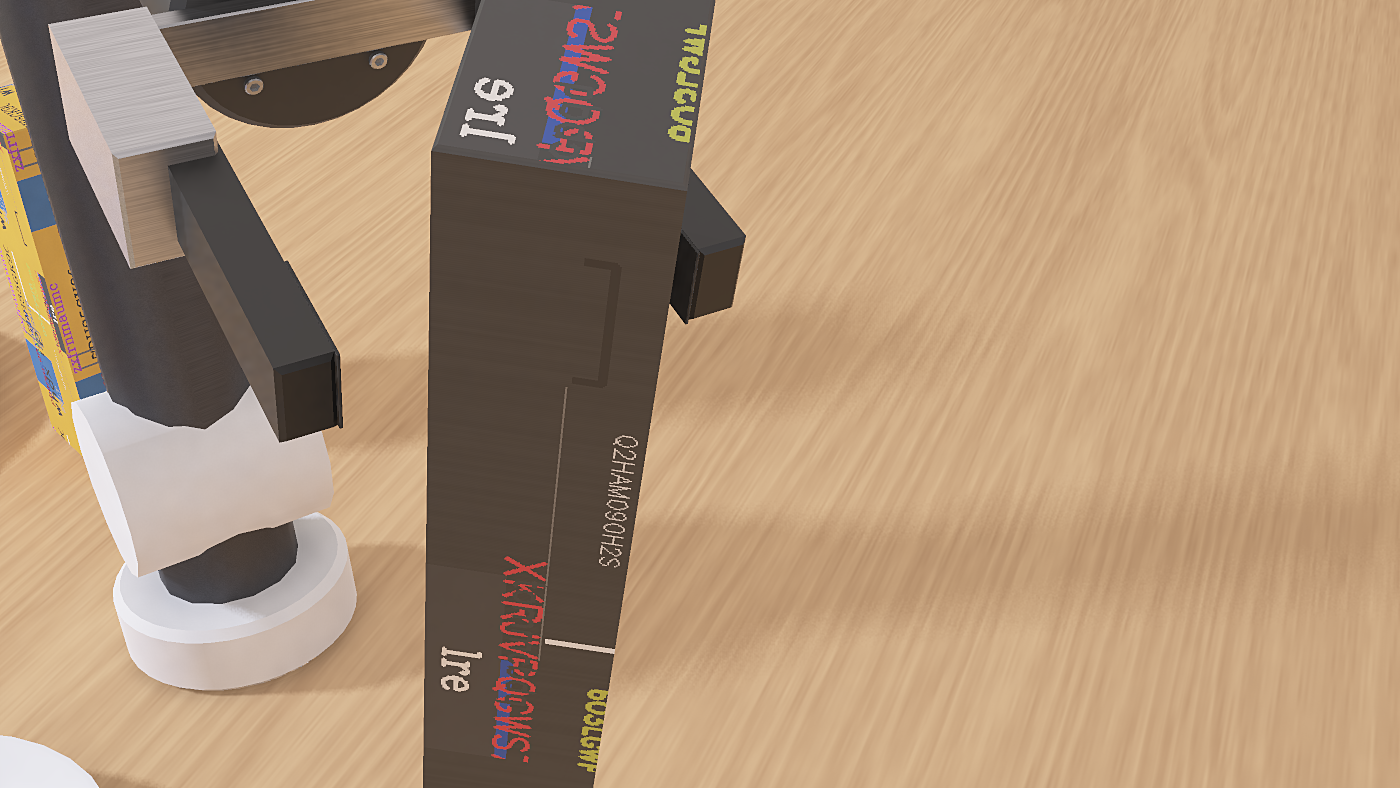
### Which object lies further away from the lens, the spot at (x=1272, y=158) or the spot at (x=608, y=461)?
the spot at (x=1272, y=158)

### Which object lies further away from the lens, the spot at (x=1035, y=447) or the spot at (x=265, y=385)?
the spot at (x=1035, y=447)

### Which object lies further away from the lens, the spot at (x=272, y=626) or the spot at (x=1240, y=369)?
the spot at (x=1240, y=369)

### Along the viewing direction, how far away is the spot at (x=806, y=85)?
135.4 centimetres

